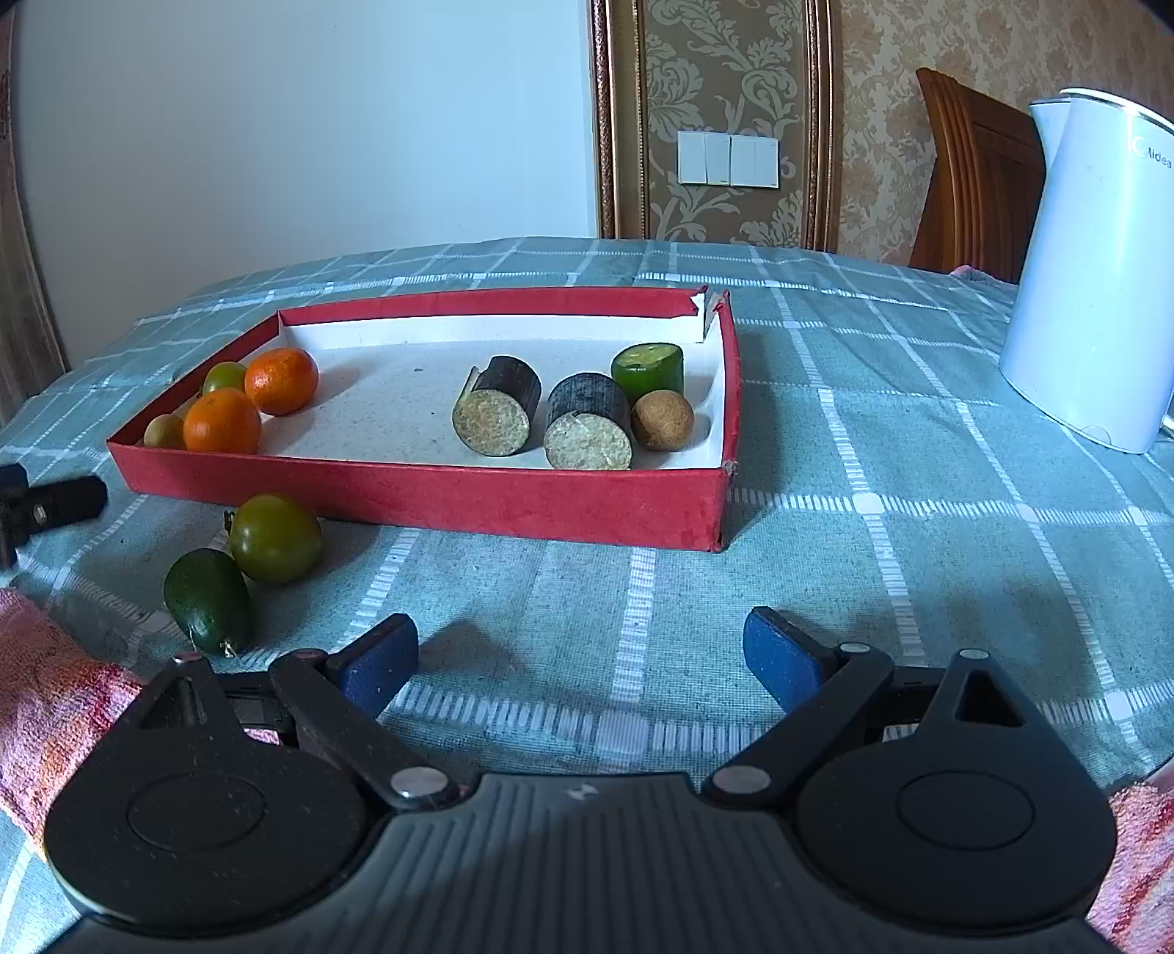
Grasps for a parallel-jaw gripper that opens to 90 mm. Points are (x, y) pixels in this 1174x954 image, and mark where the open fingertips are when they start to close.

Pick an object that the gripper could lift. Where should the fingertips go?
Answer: [[449, 424], [562, 421]]

